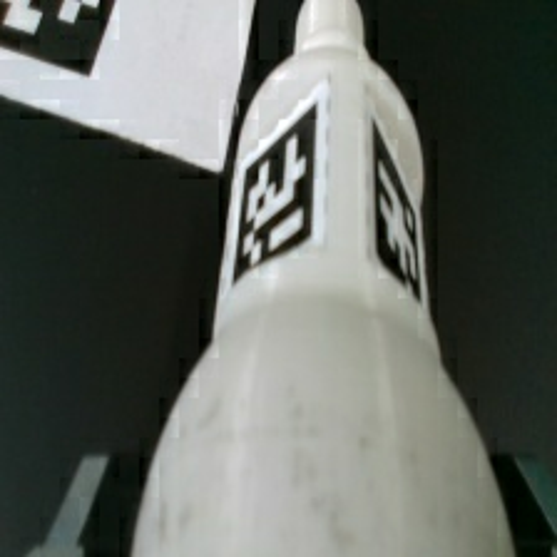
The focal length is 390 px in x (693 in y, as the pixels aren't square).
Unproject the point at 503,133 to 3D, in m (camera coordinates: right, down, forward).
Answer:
(0.076, -0.027, 0.135)

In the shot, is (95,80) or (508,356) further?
(95,80)

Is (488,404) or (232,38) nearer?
(488,404)

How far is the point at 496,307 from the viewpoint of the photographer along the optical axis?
0.118 m

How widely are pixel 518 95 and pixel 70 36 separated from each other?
0.160 meters

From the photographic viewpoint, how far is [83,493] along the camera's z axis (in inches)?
2.84

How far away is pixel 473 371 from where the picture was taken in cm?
11.2

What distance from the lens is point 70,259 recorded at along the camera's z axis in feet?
0.390

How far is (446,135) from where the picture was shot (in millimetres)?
134

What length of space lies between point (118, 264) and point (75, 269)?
12 mm

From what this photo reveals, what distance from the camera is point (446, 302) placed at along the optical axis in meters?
0.118

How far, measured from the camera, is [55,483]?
101mm

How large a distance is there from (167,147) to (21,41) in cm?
6.2

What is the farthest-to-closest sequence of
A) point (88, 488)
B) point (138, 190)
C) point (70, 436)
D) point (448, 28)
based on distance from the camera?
point (448, 28)
point (138, 190)
point (70, 436)
point (88, 488)

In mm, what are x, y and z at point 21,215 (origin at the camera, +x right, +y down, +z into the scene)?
(-81, -10, 123)

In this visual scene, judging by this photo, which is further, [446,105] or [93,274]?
[446,105]

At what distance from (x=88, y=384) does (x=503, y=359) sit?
0.385 ft

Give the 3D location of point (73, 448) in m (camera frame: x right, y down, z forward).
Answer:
(-0.055, 0.026, 0.104)

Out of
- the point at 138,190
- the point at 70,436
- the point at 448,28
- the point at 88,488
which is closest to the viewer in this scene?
the point at 88,488

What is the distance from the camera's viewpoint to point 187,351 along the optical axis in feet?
0.368

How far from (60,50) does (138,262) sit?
59 mm

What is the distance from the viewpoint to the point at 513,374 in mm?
112

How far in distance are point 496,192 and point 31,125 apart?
154mm
